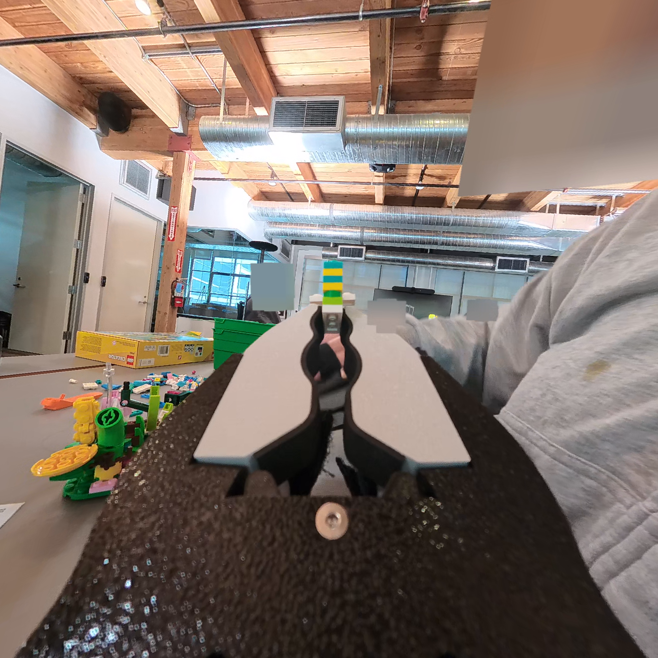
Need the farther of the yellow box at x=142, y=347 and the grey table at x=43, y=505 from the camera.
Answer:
the yellow box
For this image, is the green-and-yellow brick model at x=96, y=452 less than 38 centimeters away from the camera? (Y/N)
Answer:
Y
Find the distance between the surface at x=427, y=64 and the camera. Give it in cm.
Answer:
roughly 259.1 centimeters
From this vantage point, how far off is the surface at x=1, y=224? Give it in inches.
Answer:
roughly 141.5 inches
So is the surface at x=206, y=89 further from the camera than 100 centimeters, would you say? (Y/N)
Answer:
Y
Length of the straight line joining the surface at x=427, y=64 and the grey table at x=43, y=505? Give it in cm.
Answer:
roughly 371.7 centimeters
